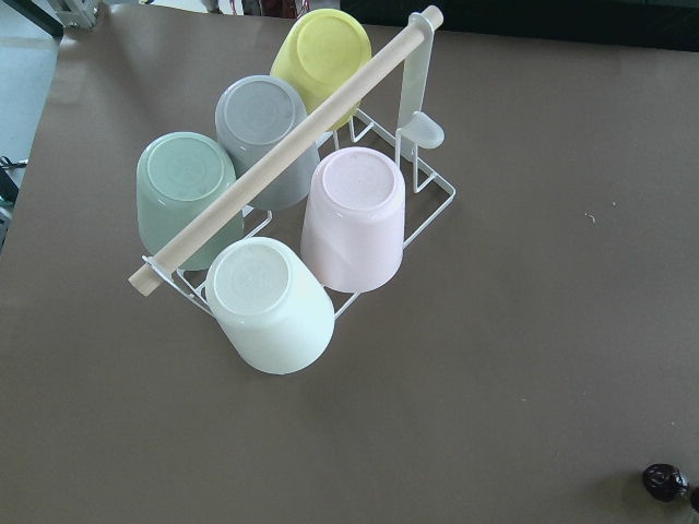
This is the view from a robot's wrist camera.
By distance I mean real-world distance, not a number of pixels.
Can you estimate how far the point at (472, 263) is from the point at (422, 121)?
18.0 cm
Can you estimate how far the point at (499, 376) is from the point at (267, 78)?
29.8 cm
Can you estimate how far the point at (526, 394) is from the point at (63, 129)?
49.6 cm
Estimate depth: the point at (499, 376).
42.9 cm
